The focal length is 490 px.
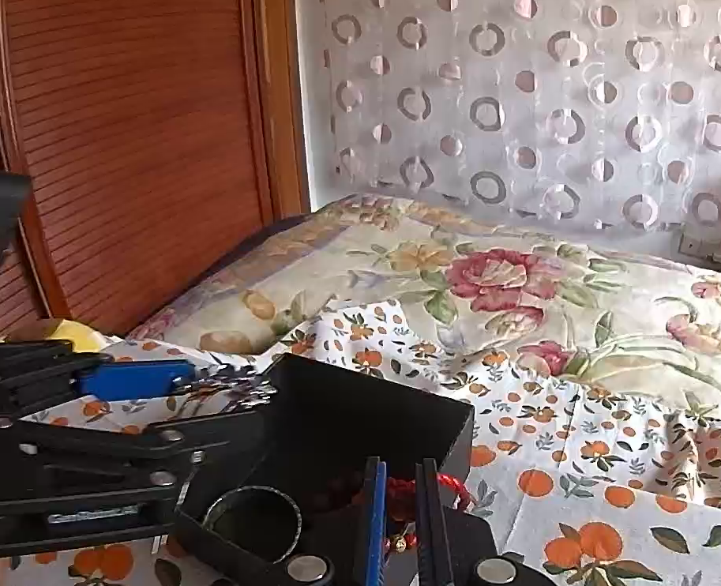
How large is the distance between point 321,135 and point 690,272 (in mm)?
1783

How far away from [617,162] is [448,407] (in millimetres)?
1851

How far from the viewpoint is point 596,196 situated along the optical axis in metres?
1.812

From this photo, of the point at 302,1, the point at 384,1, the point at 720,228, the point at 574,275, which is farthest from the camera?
the point at 302,1

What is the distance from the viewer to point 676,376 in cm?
71.8

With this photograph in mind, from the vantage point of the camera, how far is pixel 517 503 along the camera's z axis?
248 millimetres

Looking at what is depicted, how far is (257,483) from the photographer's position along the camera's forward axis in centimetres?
26.8

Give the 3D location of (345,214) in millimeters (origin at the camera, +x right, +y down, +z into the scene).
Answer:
(-45, -227, 1394)

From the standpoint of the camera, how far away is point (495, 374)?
74.7 centimetres

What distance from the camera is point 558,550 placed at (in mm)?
217

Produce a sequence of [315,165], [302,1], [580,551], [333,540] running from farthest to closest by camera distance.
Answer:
[315,165] > [302,1] > [580,551] > [333,540]

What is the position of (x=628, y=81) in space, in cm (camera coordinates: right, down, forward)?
(99.6, -85.0, 154.4)

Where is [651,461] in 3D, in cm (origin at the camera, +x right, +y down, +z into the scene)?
(40.2, 22.5, 55.7)

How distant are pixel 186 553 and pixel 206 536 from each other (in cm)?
6.4

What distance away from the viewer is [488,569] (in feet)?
0.235

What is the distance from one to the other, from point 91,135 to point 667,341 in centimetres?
122.4

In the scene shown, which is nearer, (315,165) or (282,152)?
(282,152)

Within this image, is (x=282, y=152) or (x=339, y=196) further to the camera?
(x=339, y=196)

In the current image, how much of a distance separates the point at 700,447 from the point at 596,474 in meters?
0.182

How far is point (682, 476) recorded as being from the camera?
481 millimetres

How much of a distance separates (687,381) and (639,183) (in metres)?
1.279

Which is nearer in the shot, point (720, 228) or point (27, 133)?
point (27, 133)

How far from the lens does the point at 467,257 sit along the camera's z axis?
1.190 metres
